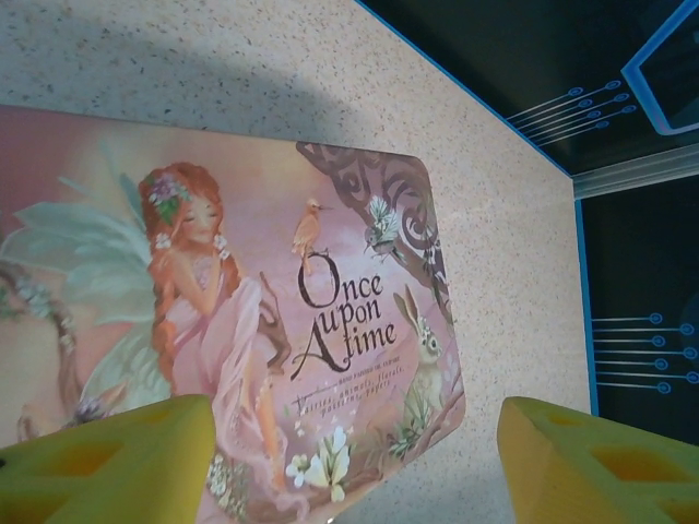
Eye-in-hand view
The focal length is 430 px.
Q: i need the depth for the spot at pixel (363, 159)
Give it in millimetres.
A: approx. 240 millimetres
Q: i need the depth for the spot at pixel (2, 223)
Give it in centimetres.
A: approx. 12.3 centimetres
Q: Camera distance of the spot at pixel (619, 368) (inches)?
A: approx. 28.5 inches
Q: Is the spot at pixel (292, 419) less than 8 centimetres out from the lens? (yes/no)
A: no
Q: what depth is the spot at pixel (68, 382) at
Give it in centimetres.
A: approx. 13.0 centimetres
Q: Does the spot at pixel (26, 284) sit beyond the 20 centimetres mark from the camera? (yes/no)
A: no
